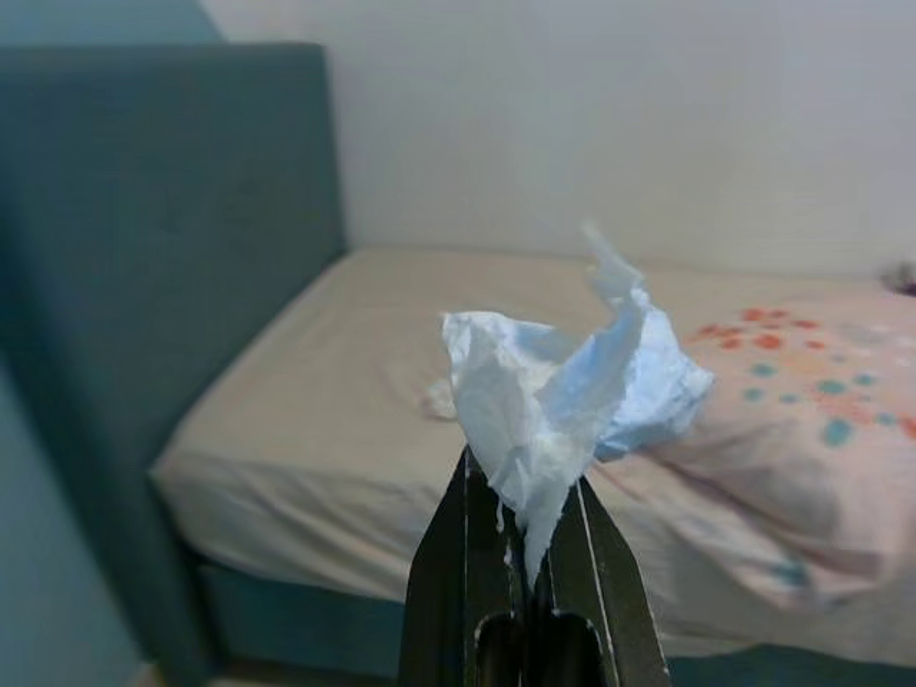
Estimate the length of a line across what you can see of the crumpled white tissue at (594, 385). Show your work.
True span ≈ 3.5 cm
Edge pixels: (476, 457), (674, 337)
Span in pixels = √((674 - 476)² + (457 - 337)²) = 232 px
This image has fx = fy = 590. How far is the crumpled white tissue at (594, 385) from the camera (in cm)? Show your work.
Distance from the camera = focal length · true span / span in pixels = 590 · 3.5 / 232 = 8.9 cm
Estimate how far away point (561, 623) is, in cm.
6.7
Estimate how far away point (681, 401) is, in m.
0.088
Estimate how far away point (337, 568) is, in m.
0.741
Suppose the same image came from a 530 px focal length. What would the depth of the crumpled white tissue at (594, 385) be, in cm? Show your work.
Distance from the camera = focal length · true span / span in pixels = 530 · 3.5 / 232 = 8.0 cm
